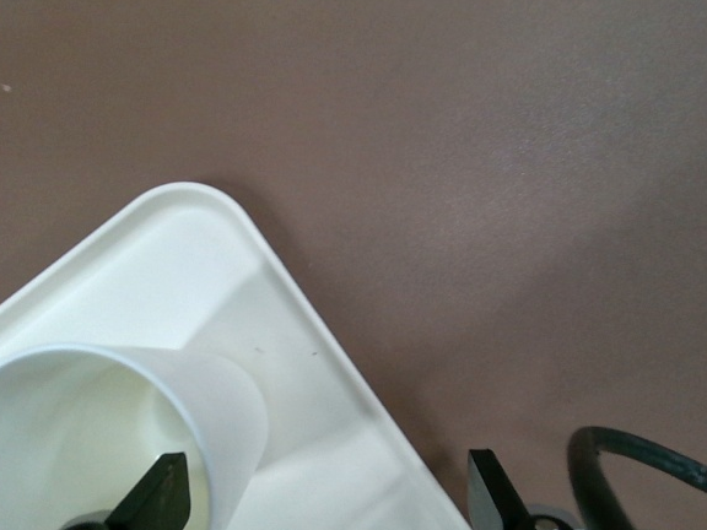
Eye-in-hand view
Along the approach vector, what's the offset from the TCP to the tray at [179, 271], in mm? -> 44
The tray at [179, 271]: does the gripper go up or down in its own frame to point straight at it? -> up
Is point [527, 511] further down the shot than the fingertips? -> yes
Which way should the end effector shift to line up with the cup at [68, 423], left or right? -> left
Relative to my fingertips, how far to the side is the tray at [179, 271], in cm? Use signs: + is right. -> -6.4
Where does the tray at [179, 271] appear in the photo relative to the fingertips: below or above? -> above
